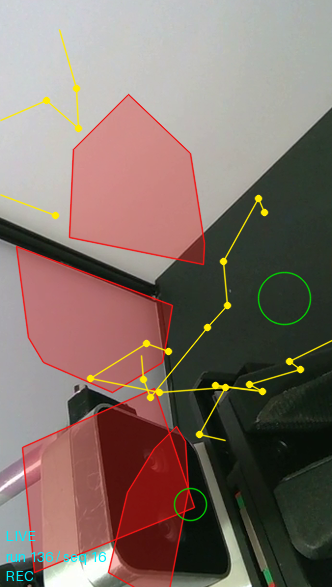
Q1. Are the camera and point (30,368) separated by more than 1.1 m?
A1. no

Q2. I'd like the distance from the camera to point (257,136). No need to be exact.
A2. around 0.77 m

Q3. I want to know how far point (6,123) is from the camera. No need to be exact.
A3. around 0.71 m

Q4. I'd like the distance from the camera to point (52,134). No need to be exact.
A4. around 0.73 m

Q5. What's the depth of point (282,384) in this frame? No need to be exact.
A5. around 0.13 m

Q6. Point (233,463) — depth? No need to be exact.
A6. around 0.15 m

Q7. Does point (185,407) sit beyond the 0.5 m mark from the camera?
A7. yes

